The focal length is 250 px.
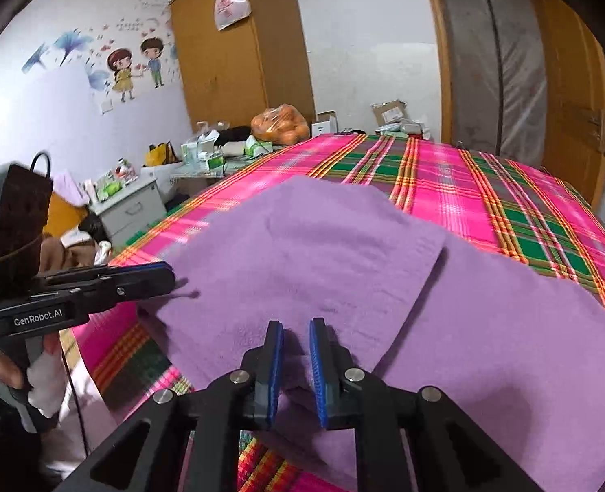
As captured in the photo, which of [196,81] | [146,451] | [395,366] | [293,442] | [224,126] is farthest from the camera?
[196,81]

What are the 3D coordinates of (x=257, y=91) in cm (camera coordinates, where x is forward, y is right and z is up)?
(129.4, -26.6, 94.3)

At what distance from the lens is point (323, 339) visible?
0.327 feet

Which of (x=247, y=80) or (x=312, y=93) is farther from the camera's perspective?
(x=312, y=93)

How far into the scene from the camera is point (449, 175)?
1.143 ft

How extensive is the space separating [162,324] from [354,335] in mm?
132

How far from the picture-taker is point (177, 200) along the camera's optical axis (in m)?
1.611

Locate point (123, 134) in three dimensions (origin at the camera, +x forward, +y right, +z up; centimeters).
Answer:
(128.5, -123.5, 80.9)

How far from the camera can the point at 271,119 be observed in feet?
3.827

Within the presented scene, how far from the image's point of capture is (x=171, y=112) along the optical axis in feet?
5.135

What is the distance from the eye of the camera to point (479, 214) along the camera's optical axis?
0.804ft

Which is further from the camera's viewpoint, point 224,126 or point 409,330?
point 224,126

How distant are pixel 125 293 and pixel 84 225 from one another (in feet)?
4.390

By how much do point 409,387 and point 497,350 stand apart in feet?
0.201

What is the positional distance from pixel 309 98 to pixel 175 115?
105.0 cm

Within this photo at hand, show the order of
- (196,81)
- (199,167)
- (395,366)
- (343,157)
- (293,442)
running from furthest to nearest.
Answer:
(196,81), (199,167), (343,157), (395,366), (293,442)

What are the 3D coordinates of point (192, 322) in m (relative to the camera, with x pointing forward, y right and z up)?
(0.144, -0.070, -0.048)

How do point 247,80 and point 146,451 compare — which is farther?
point 247,80

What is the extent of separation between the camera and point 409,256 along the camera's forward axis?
156 millimetres

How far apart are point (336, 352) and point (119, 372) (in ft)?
0.535

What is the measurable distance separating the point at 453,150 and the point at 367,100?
1297mm

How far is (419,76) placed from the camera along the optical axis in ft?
3.981

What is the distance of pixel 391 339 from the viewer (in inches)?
4.52
